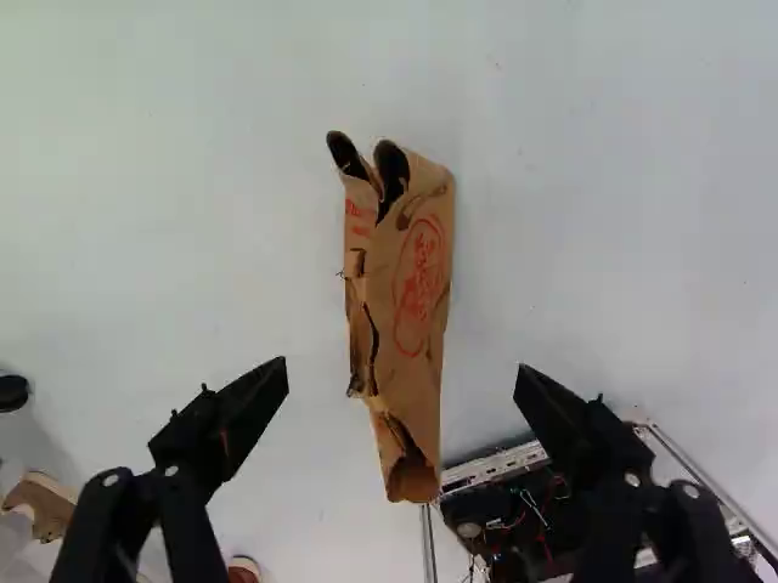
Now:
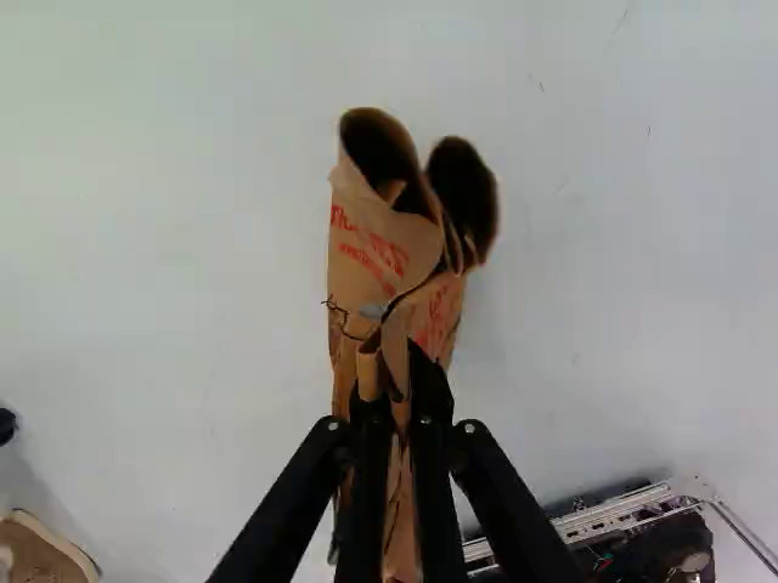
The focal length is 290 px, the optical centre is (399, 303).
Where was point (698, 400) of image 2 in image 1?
[638, 342]
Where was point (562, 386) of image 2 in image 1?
[523, 333]
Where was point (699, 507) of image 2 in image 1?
[638, 430]
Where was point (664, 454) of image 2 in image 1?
[611, 390]
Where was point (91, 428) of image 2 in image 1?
[107, 387]
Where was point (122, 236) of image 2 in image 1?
[129, 207]
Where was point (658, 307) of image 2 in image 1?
[602, 262]
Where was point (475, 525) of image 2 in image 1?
[454, 456]
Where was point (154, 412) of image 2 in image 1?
[166, 369]
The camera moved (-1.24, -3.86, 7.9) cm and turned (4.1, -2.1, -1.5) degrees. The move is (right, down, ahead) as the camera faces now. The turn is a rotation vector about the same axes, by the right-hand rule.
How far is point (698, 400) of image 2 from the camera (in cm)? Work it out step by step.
Same point in image 1: (638, 342)
Lens distortion: too large to triangulate
Depth: about 53.7 cm
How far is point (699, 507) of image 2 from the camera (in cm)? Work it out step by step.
Same point in image 1: (638, 430)
Lens distortion: too large to triangulate
Depth: about 50.5 cm
